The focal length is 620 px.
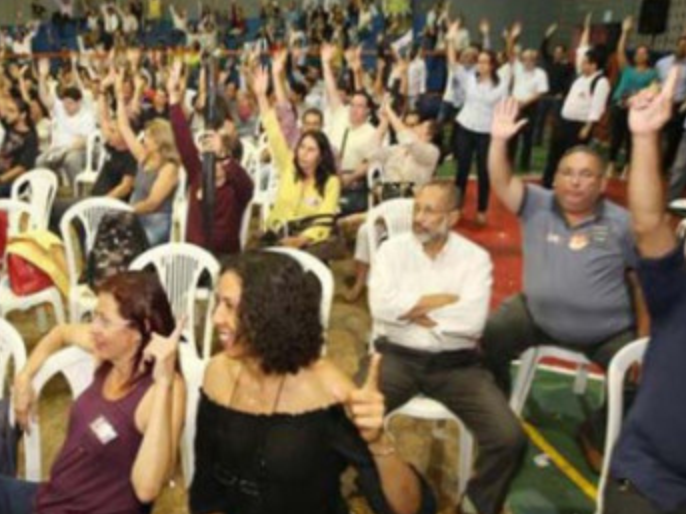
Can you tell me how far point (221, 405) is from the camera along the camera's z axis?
1.66 metres

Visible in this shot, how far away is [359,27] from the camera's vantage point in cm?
1487

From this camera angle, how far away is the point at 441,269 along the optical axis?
2.67 metres

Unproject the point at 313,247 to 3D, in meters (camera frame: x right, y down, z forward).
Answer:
(-0.21, -0.06, 4.02)

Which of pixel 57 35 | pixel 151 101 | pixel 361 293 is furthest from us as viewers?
pixel 57 35

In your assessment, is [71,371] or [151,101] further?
[151,101]

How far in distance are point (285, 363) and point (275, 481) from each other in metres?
0.30

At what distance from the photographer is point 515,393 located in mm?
2998

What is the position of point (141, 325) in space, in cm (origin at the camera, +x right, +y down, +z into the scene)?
(-58, 19, 170)

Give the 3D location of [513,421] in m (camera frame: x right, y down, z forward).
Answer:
(0.61, 0.61, 2.37)

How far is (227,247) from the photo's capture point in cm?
378

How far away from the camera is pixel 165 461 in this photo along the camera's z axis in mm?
1573

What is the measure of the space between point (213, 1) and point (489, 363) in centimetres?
1666

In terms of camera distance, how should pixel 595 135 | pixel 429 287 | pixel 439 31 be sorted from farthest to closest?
1. pixel 439 31
2. pixel 595 135
3. pixel 429 287

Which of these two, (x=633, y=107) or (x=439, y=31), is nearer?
(x=633, y=107)

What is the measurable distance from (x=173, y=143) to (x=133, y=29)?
13199mm

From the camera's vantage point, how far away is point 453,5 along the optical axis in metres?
15.9

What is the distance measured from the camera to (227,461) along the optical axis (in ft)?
5.28

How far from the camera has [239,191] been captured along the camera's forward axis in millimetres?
3769

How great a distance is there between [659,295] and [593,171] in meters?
0.93

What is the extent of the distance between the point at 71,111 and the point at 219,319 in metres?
5.57

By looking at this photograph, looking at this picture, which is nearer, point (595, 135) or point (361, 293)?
point (361, 293)

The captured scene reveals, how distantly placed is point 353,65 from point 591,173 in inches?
173
